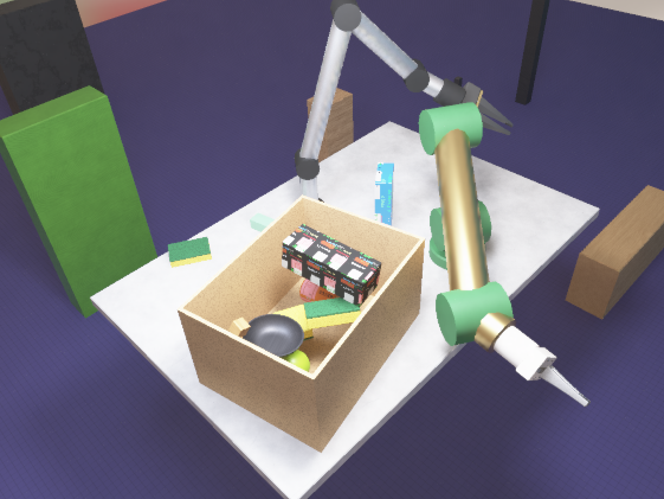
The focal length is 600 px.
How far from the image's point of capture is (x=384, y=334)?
1175mm

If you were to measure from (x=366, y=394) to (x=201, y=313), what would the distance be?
14.16 inches

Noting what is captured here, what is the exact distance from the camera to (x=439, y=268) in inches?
56.96

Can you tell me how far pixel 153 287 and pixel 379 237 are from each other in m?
0.575

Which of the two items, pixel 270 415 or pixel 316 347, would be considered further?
pixel 316 347

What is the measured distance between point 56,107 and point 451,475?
72.61 inches

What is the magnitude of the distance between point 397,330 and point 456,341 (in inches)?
6.35

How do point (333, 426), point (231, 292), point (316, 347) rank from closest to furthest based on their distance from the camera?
point (333, 426) → point (231, 292) → point (316, 347)

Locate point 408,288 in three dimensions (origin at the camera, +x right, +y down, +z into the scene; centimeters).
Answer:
(15.6, 7.9, 121.3)

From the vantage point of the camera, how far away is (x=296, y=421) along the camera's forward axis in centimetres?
107.2

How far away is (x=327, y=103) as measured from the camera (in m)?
1.396

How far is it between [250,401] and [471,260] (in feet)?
1.649

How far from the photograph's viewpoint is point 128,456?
203.4 cm

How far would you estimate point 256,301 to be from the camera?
129.3 cm

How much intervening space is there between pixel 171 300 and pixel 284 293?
27.1 cm

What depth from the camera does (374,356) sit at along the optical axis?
1.169 metres

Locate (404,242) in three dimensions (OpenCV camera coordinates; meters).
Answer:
(0.148, -0.014, 1.224)

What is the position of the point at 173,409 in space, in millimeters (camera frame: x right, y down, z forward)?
(-579, 583, 2170)

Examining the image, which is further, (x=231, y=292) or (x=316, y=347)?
(x=316, y=347)

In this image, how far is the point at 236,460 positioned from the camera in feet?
6.590

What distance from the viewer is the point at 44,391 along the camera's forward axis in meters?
2.252

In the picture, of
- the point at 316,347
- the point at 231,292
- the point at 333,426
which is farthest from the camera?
the point at 316,347
